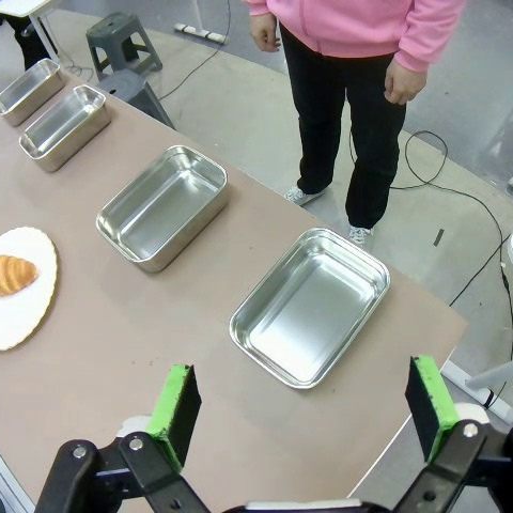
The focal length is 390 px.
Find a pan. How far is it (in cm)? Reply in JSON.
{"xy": [309, 304], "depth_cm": 50.1}
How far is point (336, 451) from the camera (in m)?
0.419
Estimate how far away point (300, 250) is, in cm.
49.2
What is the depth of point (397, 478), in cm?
115.9
